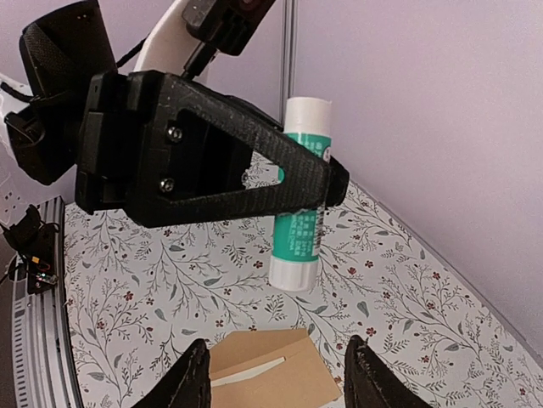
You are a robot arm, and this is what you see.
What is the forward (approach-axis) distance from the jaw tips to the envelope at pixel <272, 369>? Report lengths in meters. Looks like 0.177 meters.
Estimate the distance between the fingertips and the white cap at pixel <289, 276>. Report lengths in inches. Close to 1.1 inches.
